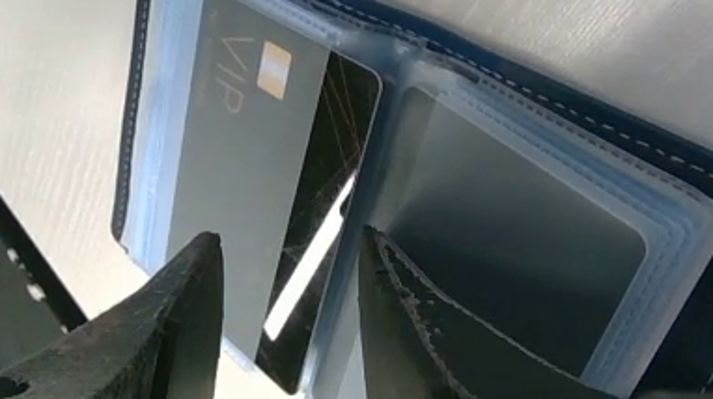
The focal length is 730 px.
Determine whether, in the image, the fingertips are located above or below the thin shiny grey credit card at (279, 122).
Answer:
below
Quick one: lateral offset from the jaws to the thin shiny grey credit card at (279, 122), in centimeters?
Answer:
left 0.3
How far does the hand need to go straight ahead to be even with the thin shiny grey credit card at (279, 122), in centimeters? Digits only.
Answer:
2.8
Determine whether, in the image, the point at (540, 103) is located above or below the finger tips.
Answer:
above
